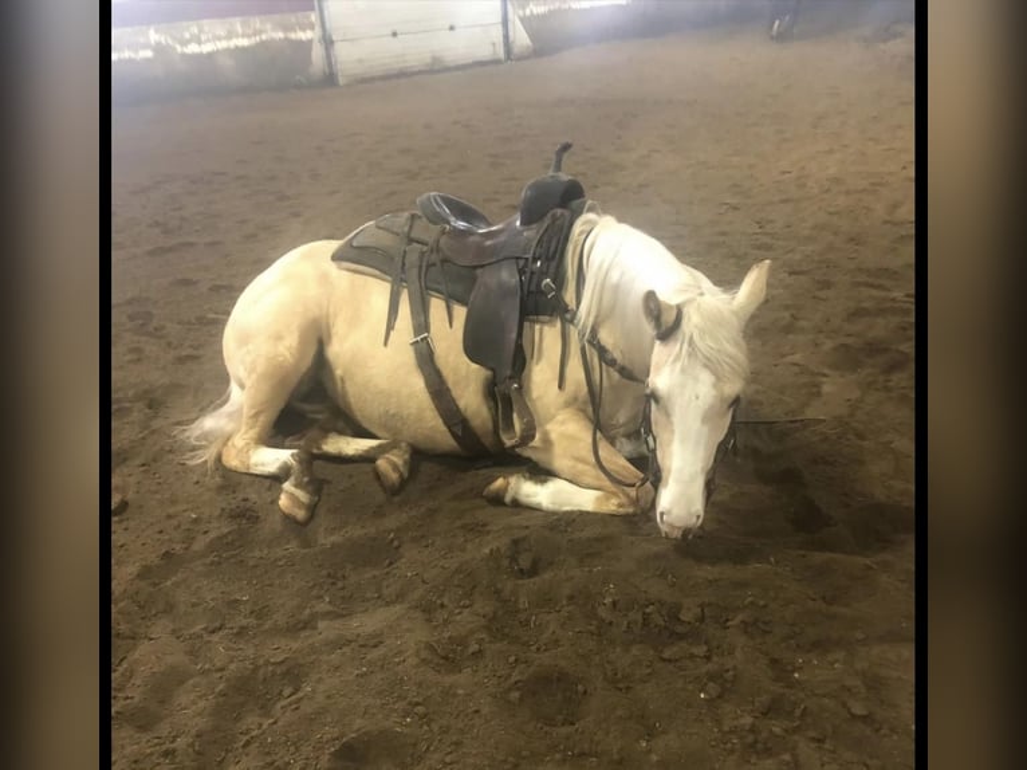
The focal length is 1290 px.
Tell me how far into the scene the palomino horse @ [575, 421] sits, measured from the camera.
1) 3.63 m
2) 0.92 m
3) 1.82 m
1
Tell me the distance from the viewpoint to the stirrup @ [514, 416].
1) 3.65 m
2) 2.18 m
1
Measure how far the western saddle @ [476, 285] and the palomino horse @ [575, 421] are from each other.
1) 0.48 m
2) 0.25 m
1
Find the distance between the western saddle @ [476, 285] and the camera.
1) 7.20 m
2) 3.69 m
2
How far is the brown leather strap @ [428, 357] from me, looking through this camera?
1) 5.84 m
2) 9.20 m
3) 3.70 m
3
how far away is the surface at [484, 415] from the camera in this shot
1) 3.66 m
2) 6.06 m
1
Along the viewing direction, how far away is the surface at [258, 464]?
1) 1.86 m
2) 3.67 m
2
